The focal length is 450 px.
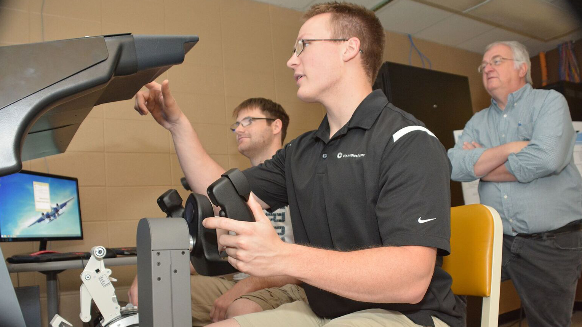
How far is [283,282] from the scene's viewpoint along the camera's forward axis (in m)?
1.75

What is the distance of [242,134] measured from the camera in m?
2.78

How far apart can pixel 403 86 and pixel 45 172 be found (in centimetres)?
251

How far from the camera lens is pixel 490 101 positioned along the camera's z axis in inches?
218

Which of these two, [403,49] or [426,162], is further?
[403,49]

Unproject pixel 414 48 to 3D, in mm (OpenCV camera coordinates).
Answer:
(1363, -1265, 4906)

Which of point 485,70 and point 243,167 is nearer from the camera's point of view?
point 485,70

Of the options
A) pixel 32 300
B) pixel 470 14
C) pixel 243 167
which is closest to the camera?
pixel 32 300

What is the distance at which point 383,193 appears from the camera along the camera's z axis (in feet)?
3.58

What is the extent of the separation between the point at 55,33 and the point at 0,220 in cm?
145

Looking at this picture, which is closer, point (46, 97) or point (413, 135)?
point (46, 97)

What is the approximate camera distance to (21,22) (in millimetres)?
2938

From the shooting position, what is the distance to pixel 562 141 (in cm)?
214

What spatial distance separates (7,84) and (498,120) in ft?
8.01

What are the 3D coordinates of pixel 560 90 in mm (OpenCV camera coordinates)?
(2691, -733, 4452)

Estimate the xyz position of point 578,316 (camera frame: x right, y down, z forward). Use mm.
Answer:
(2711, 1450, 4232)

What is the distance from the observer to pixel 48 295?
7.74 feet

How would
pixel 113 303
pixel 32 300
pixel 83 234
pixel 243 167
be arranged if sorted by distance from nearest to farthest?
pixel 113 303 < pixel 32 300 < pixel 83 234 < pixel 243 167

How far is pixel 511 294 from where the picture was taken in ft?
14.5

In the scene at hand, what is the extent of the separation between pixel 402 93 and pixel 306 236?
7.09 feet

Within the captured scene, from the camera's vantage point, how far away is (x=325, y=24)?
1.53m

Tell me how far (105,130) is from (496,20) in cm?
381

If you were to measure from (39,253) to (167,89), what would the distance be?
1519 millimetres
